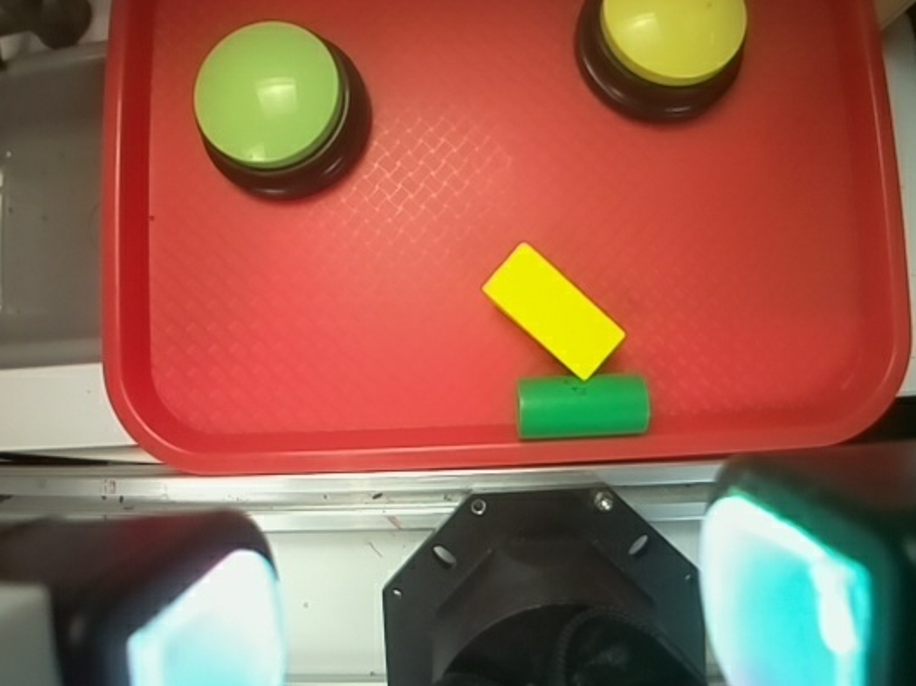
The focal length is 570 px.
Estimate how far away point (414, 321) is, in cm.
28.5
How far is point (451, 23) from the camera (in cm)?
29.0
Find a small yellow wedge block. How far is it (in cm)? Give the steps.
Pixel: (530, 292)
Edges: (501, 265), (605, 357)
Apparent size = √((605 − 501)² + (357 − 265)²) = 139 px
Actual size ≈ 6.4 cm
Depth = focal length × actual size / apparent size = 570 × 6.4 / 139 = 26.2 cm
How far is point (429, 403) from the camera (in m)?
0.284
